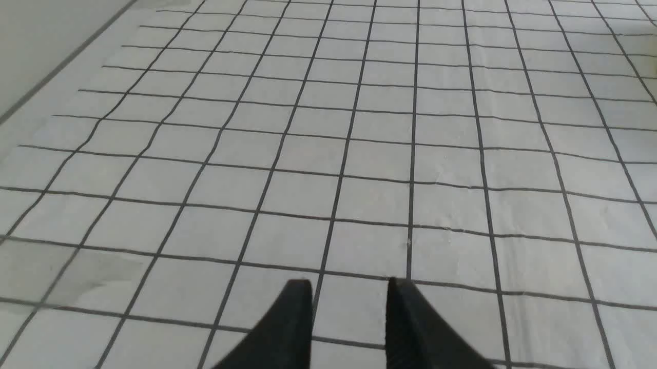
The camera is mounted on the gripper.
Measured in 3D, the distance from point (x=559, y=32) to point (x=385, y=153) is 25.8 centimetres.
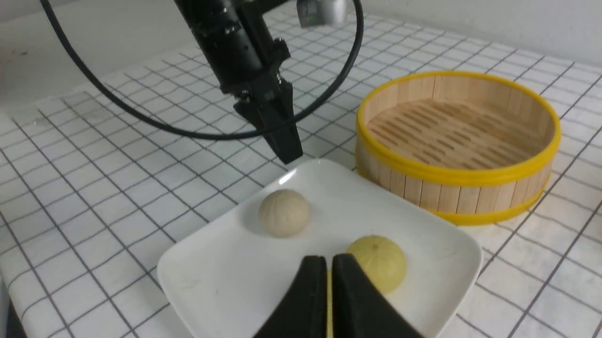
Measured in 3D, the distance from point (x=447, y=152) to point (x=357, y=256) is 19.6 centimetres.
